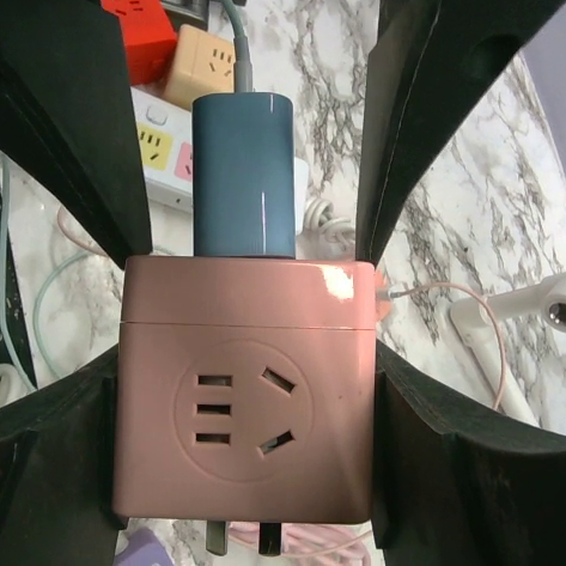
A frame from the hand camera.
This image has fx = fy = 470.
> If two balls were rolled at equal speed straight from the camera, one to the pink cube socket and one to the red adapter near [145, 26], which object would be hit later, the pink cube socket or the red adapter?
the red adapter
> Of right or left, which half of the picture lacks the red adapter?
right
> When handing tools across in bottom-to-top image order, which of the pink cube socket or the red adapter passes over last?
the red adapter
> Which of the pink cube socket or the red adapter would a ball rolled straight from the camera at constant speed hit first, if aimed at each in turn?
the pink cube socket
> Zoomed in at the top of this image and scrolling down, which of the red adapter or the pink cube socket comes into view first?
the red adapter
> In a horizontally flipped print of this photo, which half, left or right, should you tell a friend to check for the red adapter?
right
